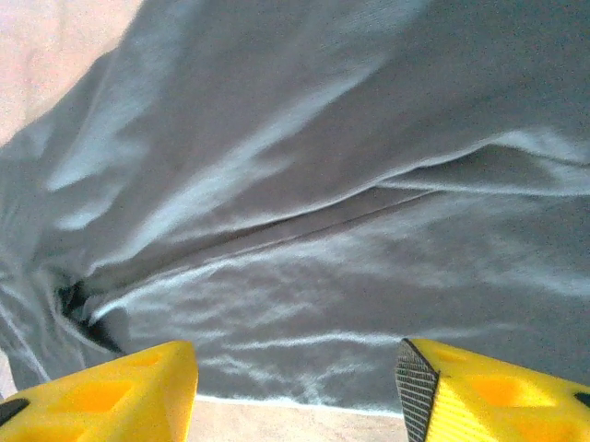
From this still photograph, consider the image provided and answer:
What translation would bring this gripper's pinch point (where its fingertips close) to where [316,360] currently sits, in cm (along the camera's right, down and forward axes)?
(1.3, 4.4, 11.5)

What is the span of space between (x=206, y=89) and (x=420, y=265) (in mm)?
129

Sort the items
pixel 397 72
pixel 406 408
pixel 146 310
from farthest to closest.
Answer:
1. pixel 146 310
2. pixel 397 72
3. pixel 406 408

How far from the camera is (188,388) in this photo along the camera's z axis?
0.286ft

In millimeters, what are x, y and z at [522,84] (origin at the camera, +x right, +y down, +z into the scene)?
(78, -46, 121)

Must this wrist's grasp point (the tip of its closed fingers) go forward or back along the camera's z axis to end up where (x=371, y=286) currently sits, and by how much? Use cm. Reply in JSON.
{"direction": "forward", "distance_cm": 8.1}

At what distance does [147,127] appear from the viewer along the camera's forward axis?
189mm

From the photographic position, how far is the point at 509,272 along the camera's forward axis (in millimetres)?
145

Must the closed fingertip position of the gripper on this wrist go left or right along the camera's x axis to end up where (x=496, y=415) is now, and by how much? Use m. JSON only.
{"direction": "right", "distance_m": 0.031}

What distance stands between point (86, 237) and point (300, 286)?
17.8cm

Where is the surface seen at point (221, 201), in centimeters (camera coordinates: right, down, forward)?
(-3.6, -1.1, 19.1)

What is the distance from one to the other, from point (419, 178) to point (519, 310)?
70 millimetres

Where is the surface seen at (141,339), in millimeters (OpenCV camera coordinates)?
(-122, 96, 295)

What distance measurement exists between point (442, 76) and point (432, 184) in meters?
0.04

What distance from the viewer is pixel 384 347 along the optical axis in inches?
7.26

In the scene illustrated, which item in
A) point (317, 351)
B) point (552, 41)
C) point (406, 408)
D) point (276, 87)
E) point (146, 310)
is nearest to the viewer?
point (406, 408)

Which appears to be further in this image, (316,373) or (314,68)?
(316,373)

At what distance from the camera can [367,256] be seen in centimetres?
16.9

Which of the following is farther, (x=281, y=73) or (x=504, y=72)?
(x=281, y=73)

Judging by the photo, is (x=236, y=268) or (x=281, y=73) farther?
(x=236, y=268)

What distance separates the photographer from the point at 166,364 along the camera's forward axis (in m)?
0.08

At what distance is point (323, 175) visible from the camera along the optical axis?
0.16 meters

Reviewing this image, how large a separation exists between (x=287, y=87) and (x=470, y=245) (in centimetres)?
10.2

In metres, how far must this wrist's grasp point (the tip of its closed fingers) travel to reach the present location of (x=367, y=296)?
0.09

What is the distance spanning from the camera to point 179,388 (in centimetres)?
8.1

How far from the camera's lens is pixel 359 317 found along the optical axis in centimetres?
18.3

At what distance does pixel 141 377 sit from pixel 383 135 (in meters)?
0.12
